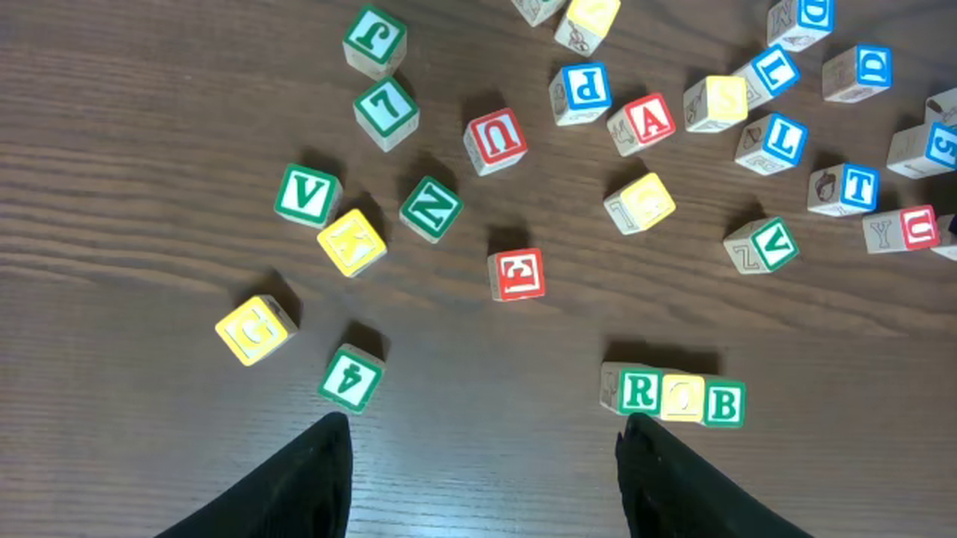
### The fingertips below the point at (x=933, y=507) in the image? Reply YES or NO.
NO.

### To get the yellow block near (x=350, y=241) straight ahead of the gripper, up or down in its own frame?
down

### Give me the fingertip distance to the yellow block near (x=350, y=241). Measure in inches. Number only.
8.5

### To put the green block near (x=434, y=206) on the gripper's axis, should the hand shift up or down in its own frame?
down

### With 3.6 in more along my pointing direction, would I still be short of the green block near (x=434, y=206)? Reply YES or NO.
YES.

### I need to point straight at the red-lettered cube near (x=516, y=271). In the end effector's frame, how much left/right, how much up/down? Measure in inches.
right 0.8, down 2.5

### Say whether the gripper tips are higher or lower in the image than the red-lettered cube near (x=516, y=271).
Lower.

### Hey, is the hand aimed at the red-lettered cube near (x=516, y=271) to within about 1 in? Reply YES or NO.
NO.

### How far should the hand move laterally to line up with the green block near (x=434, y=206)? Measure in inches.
left 1.2

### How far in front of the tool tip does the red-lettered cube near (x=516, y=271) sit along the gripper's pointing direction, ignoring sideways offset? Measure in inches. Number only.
8.0

